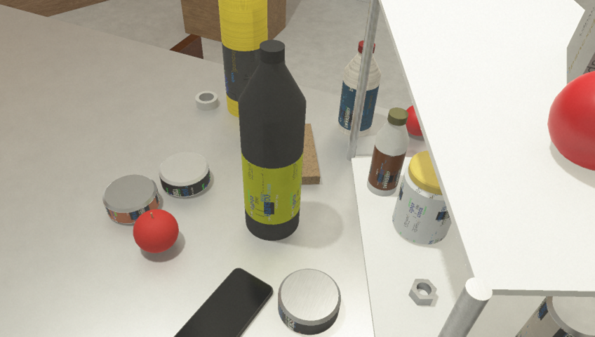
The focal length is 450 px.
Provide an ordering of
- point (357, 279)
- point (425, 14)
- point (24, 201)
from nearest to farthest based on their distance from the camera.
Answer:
point (425, 14)
point (357, 279)
point (24, 201)

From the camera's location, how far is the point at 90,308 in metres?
0.607

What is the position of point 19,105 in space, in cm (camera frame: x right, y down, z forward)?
(-58.3, -13.2, 93.6)

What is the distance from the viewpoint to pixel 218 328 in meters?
0.584

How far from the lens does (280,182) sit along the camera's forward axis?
61.7 cm

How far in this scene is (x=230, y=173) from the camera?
81.0 centimetres

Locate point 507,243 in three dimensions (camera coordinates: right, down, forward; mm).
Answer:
(145, 52, 308)

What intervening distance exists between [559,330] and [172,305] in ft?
1.555

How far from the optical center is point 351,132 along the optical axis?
806mm

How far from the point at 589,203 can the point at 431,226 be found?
330mm

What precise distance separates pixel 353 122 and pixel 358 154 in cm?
9.3

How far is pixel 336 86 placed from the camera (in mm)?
2373

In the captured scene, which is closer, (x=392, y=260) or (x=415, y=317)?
(x=415, y=317)

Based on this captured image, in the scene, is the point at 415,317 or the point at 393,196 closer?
the point at 415,317

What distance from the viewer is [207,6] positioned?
8.392 feet

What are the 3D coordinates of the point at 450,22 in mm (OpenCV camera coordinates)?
(193, -185, 565)

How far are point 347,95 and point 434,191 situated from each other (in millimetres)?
299

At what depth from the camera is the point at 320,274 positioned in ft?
2.031

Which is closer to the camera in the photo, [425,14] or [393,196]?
[425,14]

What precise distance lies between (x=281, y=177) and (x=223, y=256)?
0.539ft

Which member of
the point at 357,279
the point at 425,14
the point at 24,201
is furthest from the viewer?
the point at 24,201

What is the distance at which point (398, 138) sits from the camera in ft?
2.274

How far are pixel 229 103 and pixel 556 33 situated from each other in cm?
59.4
